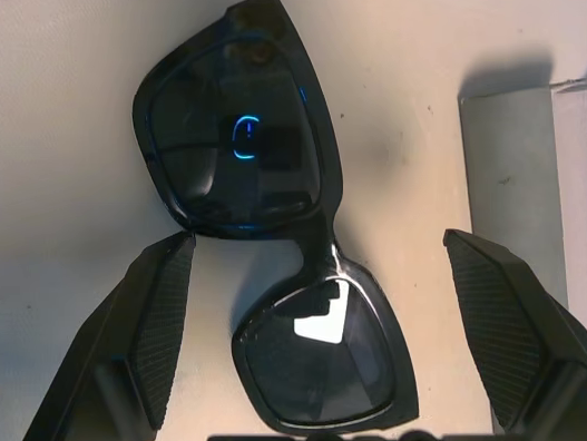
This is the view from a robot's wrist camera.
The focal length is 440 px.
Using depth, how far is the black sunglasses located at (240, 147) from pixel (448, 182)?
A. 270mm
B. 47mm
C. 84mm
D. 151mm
C
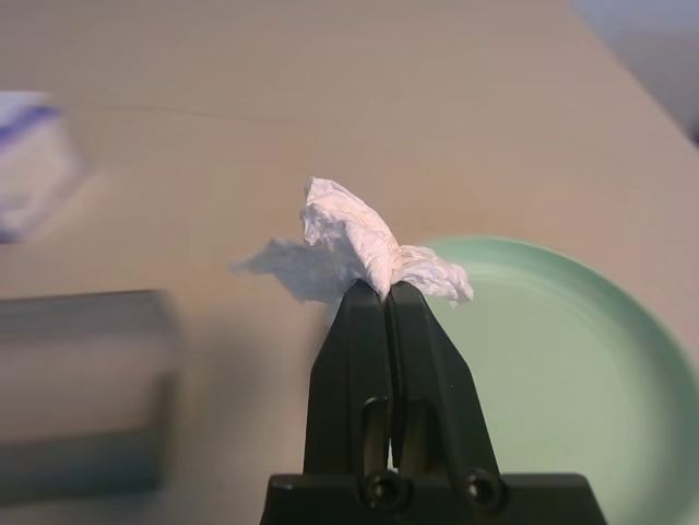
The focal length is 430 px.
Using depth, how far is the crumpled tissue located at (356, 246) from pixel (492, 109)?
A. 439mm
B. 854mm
A
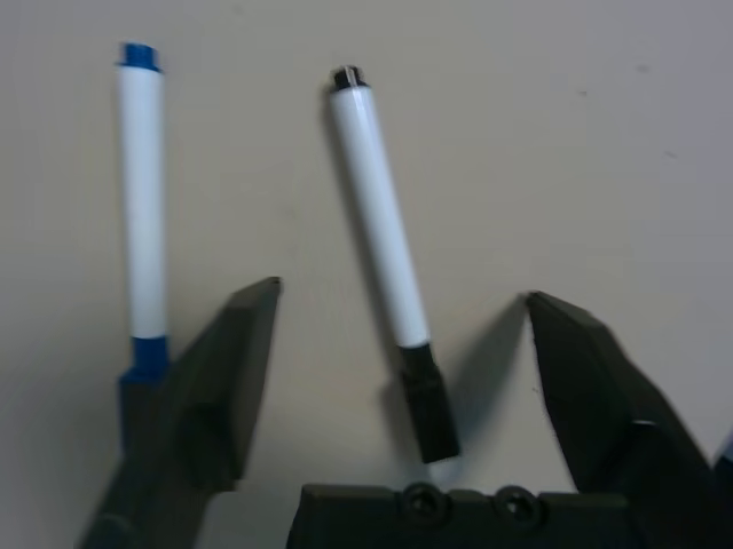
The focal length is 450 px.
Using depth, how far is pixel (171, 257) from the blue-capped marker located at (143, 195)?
19mm
